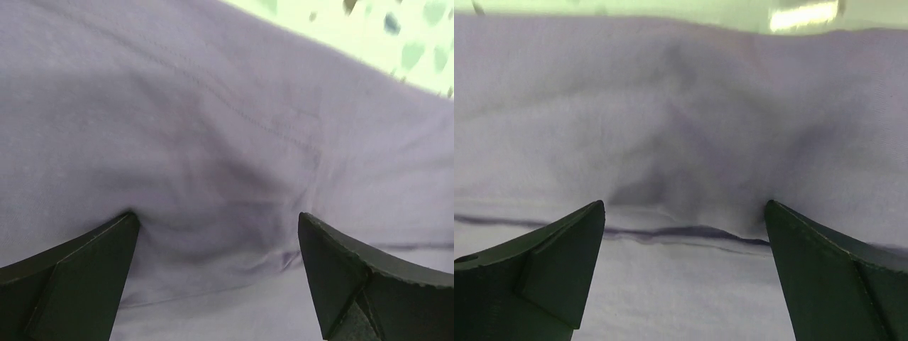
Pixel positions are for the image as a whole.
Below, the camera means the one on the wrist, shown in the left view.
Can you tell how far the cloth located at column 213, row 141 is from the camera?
6.2 inches.
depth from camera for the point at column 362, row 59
7.1 inches.
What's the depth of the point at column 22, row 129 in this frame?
5.0 inches.
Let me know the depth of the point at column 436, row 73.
8.0 inches.
